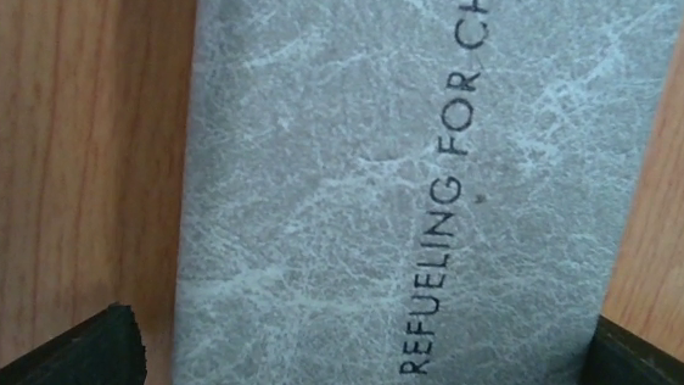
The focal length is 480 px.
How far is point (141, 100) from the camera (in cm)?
9.0
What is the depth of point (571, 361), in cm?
7.5
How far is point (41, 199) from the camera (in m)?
0.091
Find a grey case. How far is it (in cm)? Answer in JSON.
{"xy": [435, 45], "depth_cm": 6.0}
